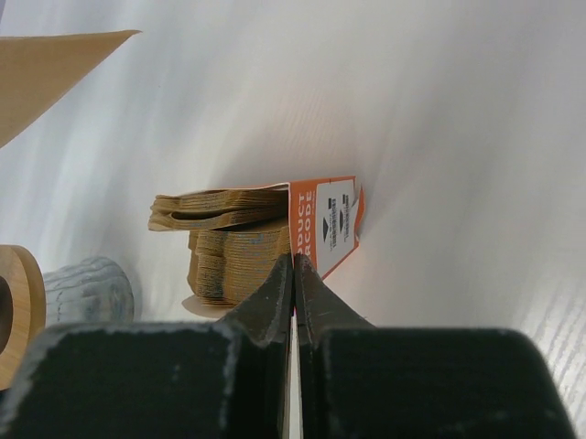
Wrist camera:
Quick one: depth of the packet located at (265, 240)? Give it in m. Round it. It's about 0.18 m away.
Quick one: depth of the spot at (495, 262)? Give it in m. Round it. It's about 0.22 m away.
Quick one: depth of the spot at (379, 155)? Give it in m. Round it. It's about 0.27 m away.
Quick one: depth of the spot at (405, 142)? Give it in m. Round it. It's about 0.26 m away.
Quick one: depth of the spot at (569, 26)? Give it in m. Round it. It's about 0.22 m away.
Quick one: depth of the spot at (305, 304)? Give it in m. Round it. It's about 0.09 m away.
